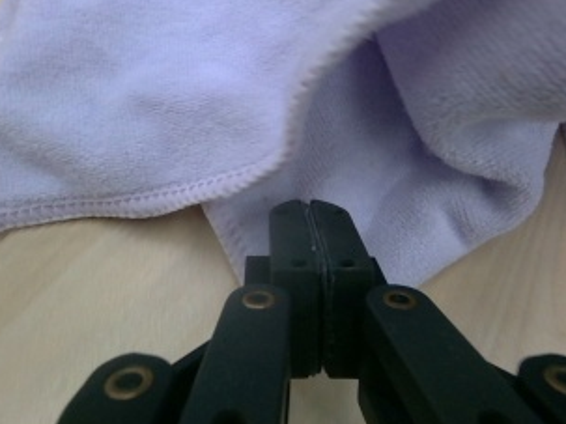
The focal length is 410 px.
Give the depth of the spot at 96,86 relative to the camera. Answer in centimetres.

9.8

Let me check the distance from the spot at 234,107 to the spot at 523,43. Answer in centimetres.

5.9

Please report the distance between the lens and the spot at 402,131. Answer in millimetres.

116

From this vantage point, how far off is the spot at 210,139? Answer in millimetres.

91

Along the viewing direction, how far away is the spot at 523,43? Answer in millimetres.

79

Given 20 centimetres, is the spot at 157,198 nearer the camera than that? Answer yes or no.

Yes

